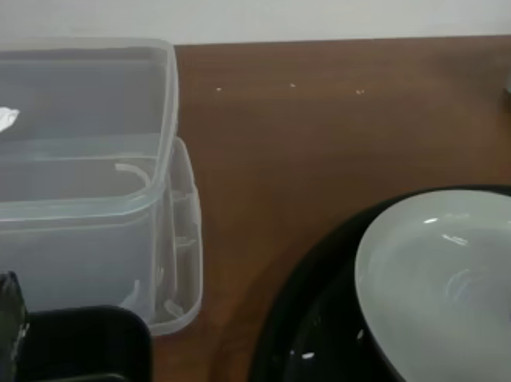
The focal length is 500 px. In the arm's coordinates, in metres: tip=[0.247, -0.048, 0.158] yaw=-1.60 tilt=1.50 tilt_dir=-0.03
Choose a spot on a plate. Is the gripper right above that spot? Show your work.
Plate: at (449, 245)
Spot straight below the gripper: below the image
Gap right in the image ≈ 0.131 m
Gap up in the image ≈ 0.188 m
Image right, in the arm's axes = (cos(yaw), sin(yaw)) = (cos(-1.60), sin(-1.60)) = (-0.029, -1.000)
Image up, in the arm's axes = (-sin(yaw), cos(yaw)) = (1.000, -0.029)
Move = gap right × image right + gap up × image up = 0.131 × (-0.029, -1.000) + 0.188 × (1.000, -0.029) = (0.184, -0.136) m
Goal = tip + move = (0.247, -0.048) + (0.184, -0.136) = (0.431, -0.184) m
Distance to move = √(0.184² + (-0.136)²) = 0.229 m
Lined up (within 0.02 m)? 0.229 ≥ 0.02, so no
